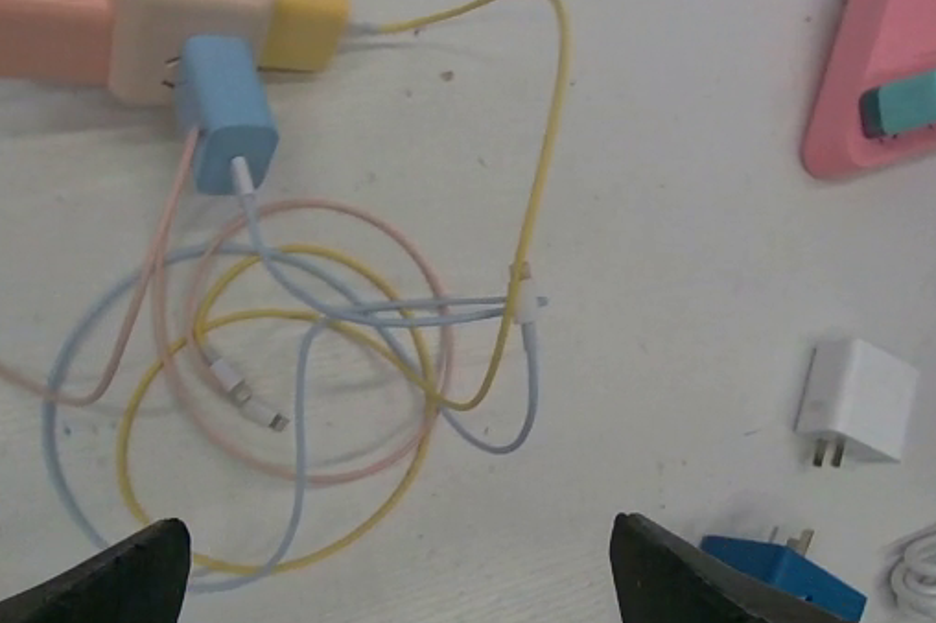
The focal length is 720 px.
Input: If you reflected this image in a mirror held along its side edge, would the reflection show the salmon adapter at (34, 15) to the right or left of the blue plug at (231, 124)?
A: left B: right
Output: B
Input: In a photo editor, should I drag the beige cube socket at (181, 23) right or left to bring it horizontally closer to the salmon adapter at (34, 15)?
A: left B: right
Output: A
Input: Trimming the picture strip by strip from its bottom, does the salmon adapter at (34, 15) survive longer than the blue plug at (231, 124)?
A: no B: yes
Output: B
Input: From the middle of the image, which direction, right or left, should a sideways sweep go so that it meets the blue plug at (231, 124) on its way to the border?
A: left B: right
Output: A
